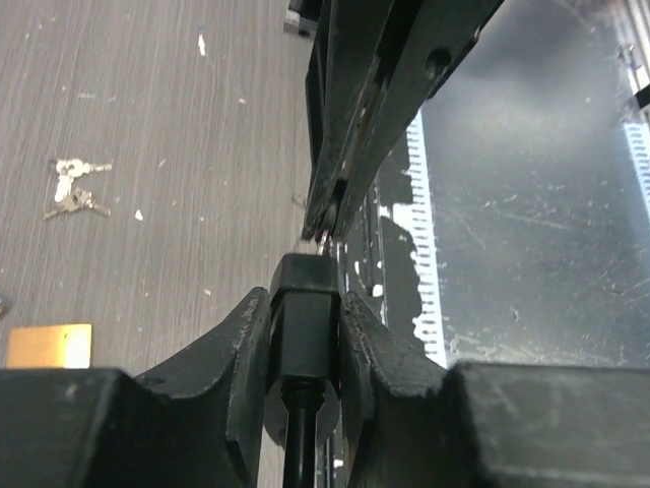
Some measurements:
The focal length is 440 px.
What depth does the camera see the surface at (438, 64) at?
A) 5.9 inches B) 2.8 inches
A
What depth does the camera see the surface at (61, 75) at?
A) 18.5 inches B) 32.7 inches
A
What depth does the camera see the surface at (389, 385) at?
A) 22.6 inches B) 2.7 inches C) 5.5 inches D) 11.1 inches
B
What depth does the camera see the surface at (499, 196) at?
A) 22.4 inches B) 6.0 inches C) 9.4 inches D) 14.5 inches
A
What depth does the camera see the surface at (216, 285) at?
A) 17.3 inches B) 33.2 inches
A
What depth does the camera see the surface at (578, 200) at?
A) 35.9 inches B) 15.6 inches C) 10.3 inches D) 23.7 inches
D
